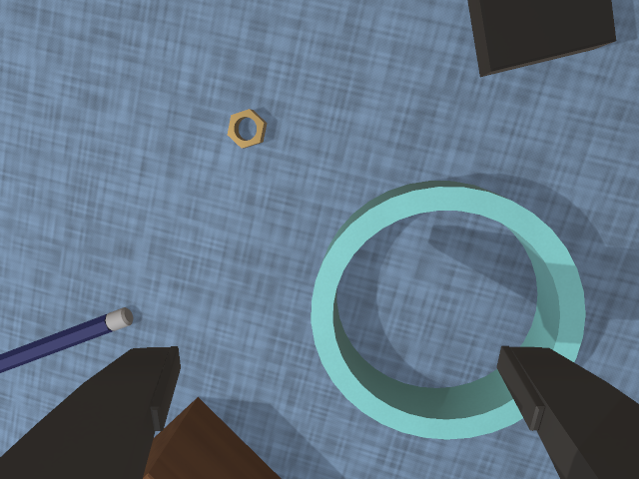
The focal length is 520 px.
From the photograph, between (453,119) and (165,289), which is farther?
(165,289)

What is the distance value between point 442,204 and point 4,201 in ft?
0.590

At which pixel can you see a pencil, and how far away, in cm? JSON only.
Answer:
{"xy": [50, 344], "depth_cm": 21.8}

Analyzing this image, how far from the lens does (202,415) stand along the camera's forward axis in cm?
21.7

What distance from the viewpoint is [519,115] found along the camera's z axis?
19.1cm

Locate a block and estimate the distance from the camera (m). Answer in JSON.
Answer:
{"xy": [537, 31], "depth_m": 0.168}

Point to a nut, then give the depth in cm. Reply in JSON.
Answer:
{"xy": [235, 128], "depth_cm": 19.6}

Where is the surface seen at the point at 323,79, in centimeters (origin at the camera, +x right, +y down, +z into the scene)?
(0.2, -6.0, 19.4)

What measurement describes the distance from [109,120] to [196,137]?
0.037 metres

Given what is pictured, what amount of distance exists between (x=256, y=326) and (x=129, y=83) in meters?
0.110

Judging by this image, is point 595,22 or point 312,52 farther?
point 312,52

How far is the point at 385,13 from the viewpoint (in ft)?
0.617

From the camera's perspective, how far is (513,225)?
0.175 meters

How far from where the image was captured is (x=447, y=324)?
208 mm

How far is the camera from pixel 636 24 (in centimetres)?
18.2

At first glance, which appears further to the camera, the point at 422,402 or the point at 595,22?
the point at 422,402

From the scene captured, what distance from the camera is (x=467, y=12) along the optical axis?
186 millimetres

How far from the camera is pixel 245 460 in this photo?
21.8 cm

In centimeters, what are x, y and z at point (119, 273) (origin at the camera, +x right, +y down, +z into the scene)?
(-8.5, 1.5, 21.7)

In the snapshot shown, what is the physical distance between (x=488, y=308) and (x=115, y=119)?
0.165 metres
